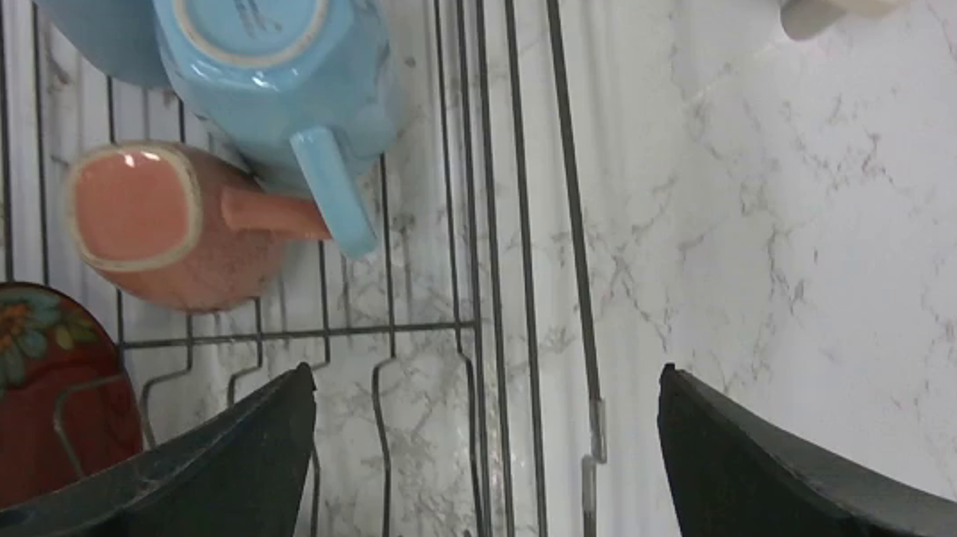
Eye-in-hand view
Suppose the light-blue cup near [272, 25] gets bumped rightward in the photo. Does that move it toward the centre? Yes
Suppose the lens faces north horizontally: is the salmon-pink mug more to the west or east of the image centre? West
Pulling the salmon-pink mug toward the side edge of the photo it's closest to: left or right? Left
